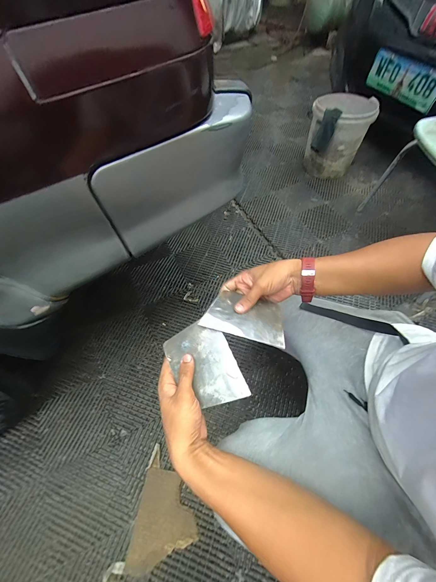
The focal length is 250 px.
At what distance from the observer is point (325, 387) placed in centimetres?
51.4

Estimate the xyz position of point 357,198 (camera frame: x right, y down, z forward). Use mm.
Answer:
(729, -487, 1298)

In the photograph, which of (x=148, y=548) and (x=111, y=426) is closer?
(x=148, y=548)

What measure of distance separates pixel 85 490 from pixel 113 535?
0.429 ft

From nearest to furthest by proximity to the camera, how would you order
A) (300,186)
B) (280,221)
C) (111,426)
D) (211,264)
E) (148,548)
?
(148,548) < (111,426) < (211,264) < (280,221) < (300,186)

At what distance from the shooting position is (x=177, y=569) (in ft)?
1.939

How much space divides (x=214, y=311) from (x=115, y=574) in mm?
691

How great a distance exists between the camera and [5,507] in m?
0.658

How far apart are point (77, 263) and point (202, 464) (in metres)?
0.379

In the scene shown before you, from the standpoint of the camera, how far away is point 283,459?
1.218ft

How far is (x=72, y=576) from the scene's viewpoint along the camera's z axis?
58.6 centimetres

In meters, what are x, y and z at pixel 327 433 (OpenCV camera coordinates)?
(0.187, 0.242, 0.421)

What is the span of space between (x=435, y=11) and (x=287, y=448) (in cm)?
159.1

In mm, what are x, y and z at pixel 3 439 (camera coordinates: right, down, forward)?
(-634, 441, 733)

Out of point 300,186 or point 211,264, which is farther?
point 300,186

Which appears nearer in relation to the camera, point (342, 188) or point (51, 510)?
point (51, 510)

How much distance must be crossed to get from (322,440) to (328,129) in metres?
1.289

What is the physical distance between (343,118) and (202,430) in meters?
1.336

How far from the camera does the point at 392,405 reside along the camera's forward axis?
353 mm

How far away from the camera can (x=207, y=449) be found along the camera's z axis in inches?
13.59

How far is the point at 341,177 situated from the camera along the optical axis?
1.365m

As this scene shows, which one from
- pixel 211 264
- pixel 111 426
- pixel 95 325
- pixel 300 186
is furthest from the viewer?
pixel 300 186

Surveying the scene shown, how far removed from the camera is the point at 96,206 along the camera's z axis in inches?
14.23
